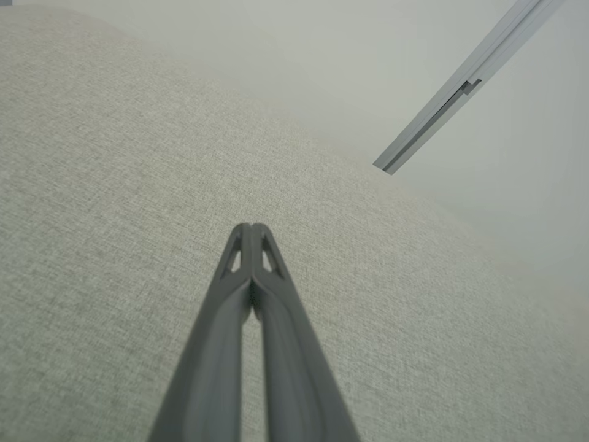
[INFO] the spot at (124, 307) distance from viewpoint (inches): 5.5
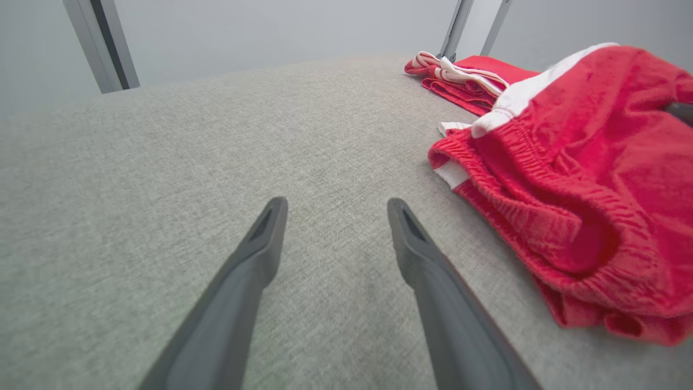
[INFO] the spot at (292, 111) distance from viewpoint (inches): 8.2
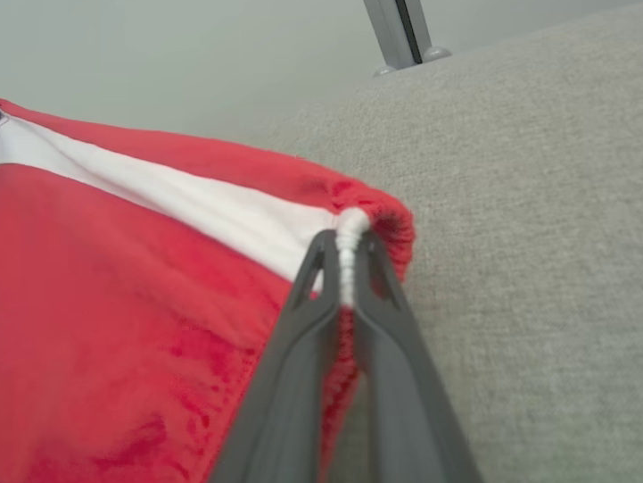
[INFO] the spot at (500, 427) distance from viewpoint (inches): 4.2
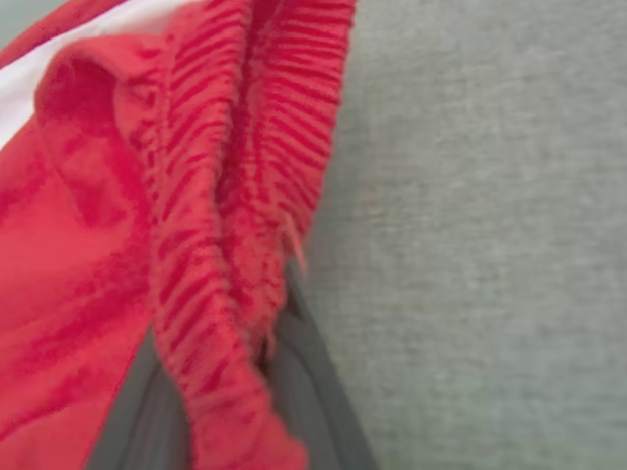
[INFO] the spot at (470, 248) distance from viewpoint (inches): 4.3
